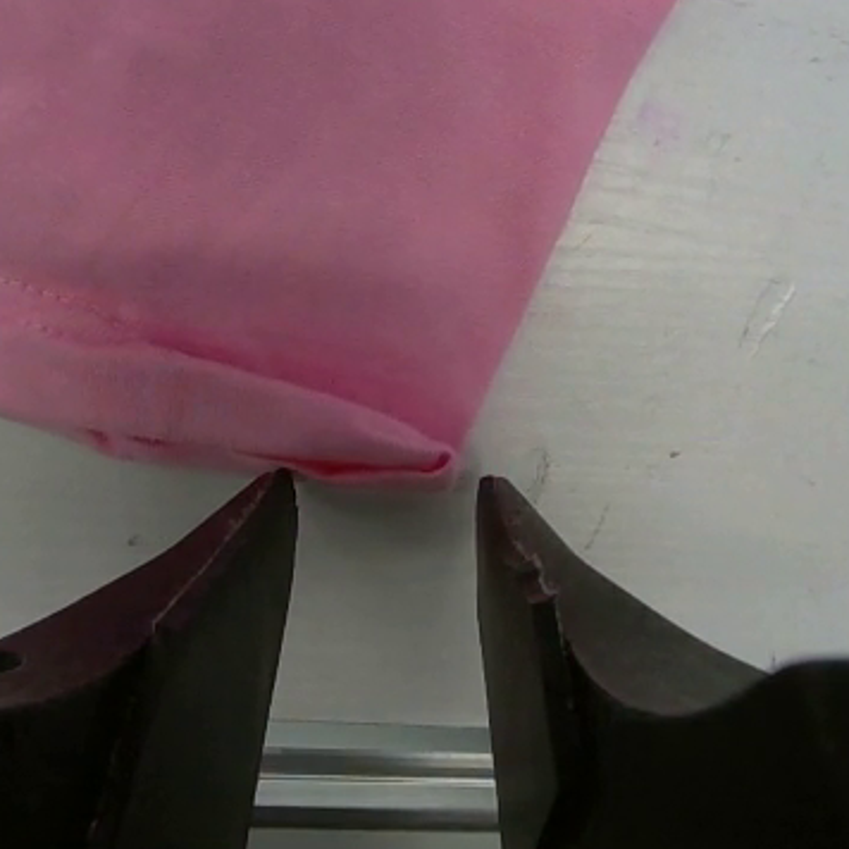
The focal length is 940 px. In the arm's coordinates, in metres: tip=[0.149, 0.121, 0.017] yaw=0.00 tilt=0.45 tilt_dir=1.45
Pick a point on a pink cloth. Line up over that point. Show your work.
Pink cloth: pixel (170, 134)
Where the gripper would land: (383, 485)
Gap right in the picture ~ -0.029 m
Gap up in the picture ~ 0.056 m
Picture right, in the arm's axes = (cos(yaw), sin(yaw)) = (cos(0.00), sin(0.00)) = (1.000, 0.000)
Picture up, in the arm's axes = (-sin(yaw), cos(yaw)) = (0.000, 1.000)
Move = gap right * picture right + gap up * picture up = -0.029 * (1.000, 0.000) + 0.056 * (0.000, 1.000) = (-0.029, 0.056) m
Target = tip + move = (0.149, 0.121) + (-0.029, 0.056) = (0.120, 0.177) m
Length of the move = sqrt((-0.029)**2 + 0.056**2) = 0.063 m
Already lined up (within 0.02 m)? 0.063 >= 0.02, so no
